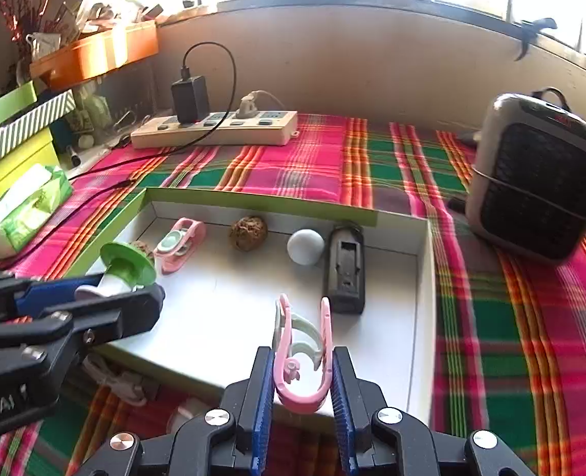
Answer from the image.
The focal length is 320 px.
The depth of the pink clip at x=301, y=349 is 11 cm.
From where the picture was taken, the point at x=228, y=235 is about 25 cm away.
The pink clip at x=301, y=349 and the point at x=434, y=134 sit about 44 cm from each other.
